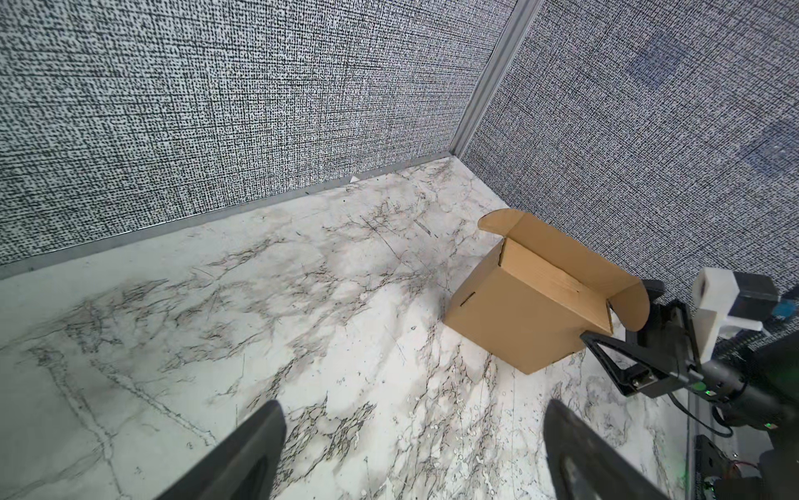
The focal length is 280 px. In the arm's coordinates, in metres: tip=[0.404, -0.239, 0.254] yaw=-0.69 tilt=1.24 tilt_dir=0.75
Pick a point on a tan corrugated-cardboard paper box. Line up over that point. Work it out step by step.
Tan corrugated-cardboard paper box: at (534, 296)
Going straight down, the gripper lands at: (318, 487)
Error right in the picture: about 0.189 m
Error up in the picture: about 0.156 m
Picture right, in the arm's axes = (cos(yaw), sin(yaw)) = (cos(-0.69), sin(-0.69)) = (0.771, -0.637)
Picture up, in the arm's axes = (-sin(yaw), cos(yaw)) = (0.637, 0.771)
Move = error right * picture right + error up * picture up = 0.189 * (0.771, -0.637) + 0.156 * (0.637, 0.771) = (0.245, 0.000) m
Target = tip + move = (0.404, -0.239) + (0.245, 0.000) = (0.649, -0.239) m
Distance to move = sqrt(0.245^2 + 0.000^2) = 0.245 m
Lined up before the move (within 0.02 m)? 0.245 >= 0.02, so no
